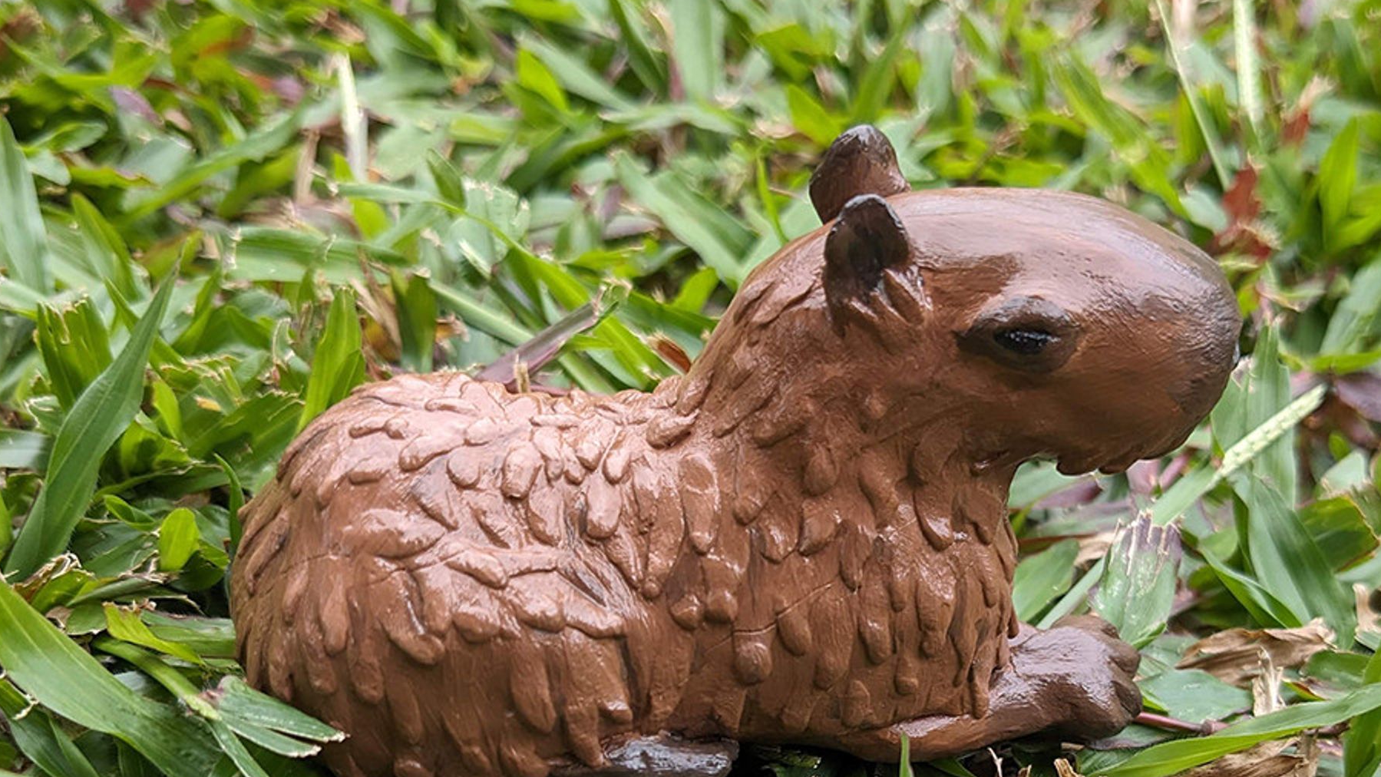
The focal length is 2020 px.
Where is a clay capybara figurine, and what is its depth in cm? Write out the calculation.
Pixel: (745, 511)
Edges: (254, 680), (1237, 327)
Span in the image = sqrt((1237 - 254)^2 + (680 - 327)^2) = 1044 px
True span ≈ 11.3 cm
Depth = focal length * true span / span in the image = 2020 * 11.3 / 1044 = 21.9 cm
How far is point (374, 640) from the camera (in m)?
0.215
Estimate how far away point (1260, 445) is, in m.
0.291
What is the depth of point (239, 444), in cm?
27.0
